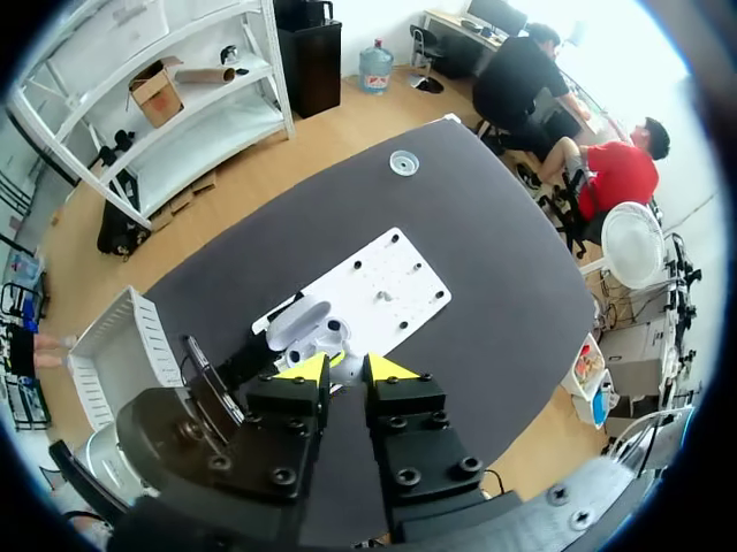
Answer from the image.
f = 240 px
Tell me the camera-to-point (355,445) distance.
Around 31.4 cm.
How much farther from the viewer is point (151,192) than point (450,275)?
Around 70.3 cm.
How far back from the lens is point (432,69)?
Around 180.3 cm.
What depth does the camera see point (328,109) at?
Around 152.2 cm.
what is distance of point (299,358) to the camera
Around 15.1 cm.
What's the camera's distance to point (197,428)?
Around 9.6 cm.
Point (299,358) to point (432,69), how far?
Around 283.0 cm.
